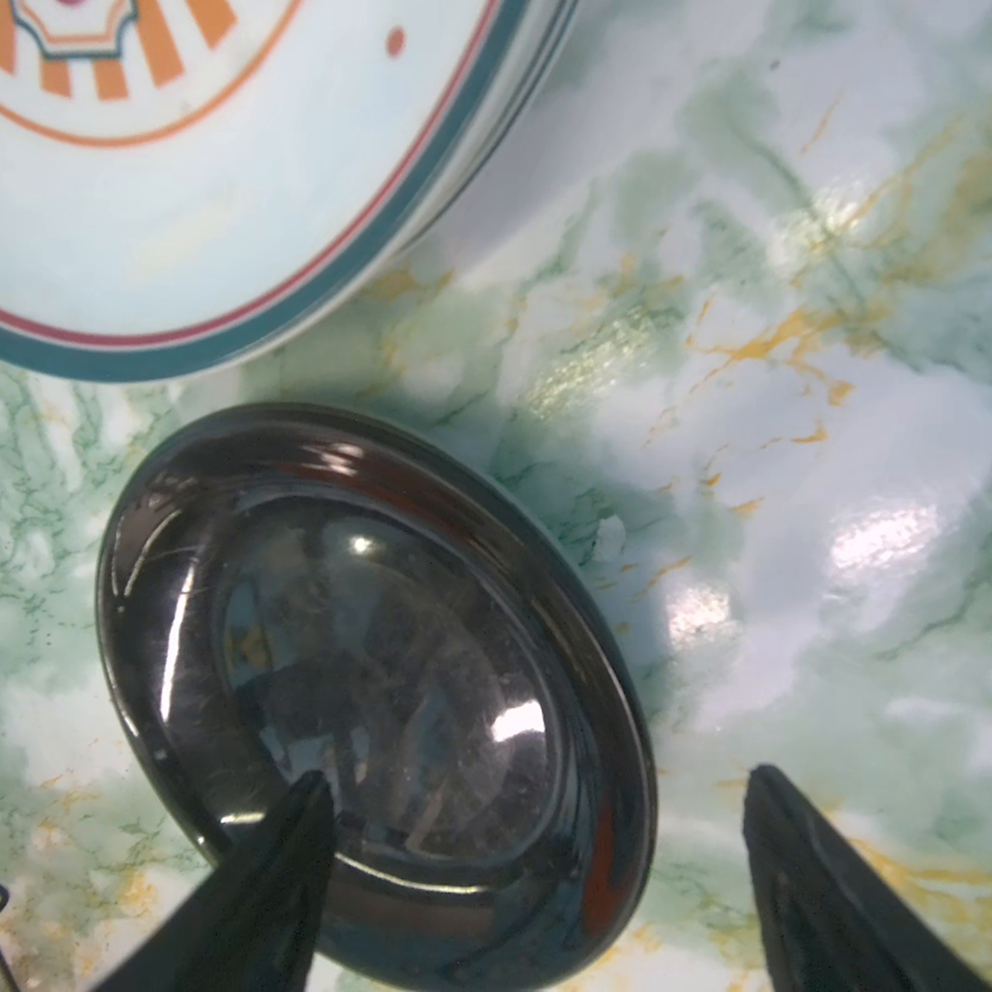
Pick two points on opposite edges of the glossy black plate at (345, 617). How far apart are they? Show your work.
True size ≈ 14.5 cm
Edges: (129, 484), (632, 908)
Size in the image = √((632 − 129)² + (908 − 484)²) = 658 px
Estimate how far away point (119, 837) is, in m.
0.223
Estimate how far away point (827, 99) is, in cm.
9.0
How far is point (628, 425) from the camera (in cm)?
11.5
